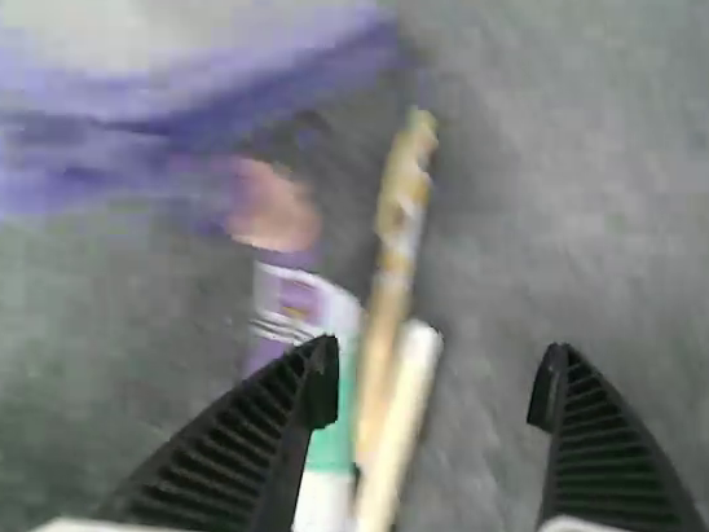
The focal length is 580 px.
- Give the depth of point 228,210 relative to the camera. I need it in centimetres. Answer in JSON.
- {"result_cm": 25}
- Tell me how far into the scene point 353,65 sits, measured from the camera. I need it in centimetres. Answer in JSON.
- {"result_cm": 27}
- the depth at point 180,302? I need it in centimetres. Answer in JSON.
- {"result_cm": 24}
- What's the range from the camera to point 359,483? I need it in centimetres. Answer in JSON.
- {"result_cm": 21}
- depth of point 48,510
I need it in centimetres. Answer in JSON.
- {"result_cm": 23}
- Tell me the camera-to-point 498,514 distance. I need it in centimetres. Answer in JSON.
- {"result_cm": 21}
